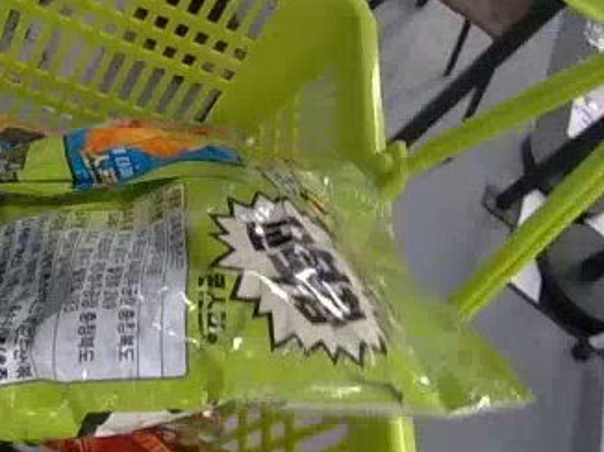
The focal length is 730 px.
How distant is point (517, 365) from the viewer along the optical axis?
1.797 m

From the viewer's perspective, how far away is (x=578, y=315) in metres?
1.942

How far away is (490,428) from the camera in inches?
65.42

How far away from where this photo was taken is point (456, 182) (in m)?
2.026

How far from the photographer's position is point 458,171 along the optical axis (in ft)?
6.743

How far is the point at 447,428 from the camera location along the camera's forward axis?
5.260ft

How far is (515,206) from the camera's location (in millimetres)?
2067

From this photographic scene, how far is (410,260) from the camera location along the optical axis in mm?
1790

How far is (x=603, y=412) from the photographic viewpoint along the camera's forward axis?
169.7 centimetres
